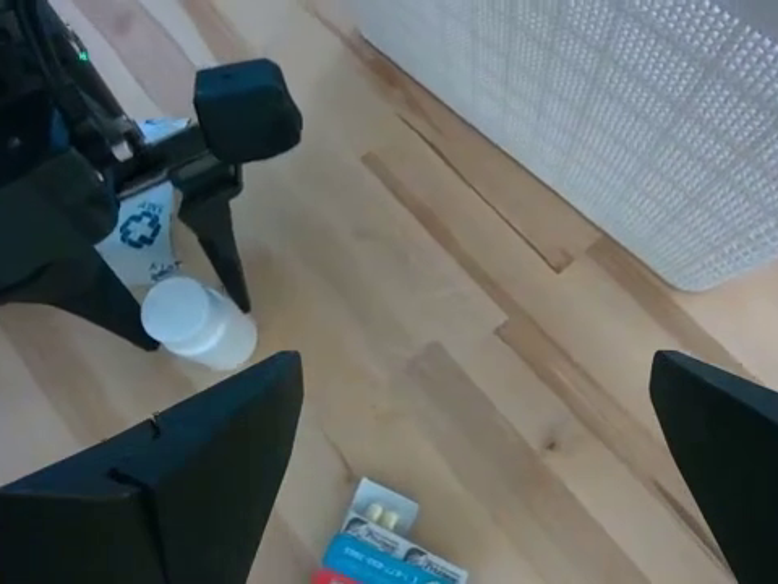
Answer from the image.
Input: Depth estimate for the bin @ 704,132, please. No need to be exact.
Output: Approx. 21 centimeters.
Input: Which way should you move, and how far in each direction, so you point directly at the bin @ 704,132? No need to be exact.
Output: Right by 10 centimeters, then up by 4 centimeters.
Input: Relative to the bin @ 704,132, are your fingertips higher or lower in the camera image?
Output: Lower.
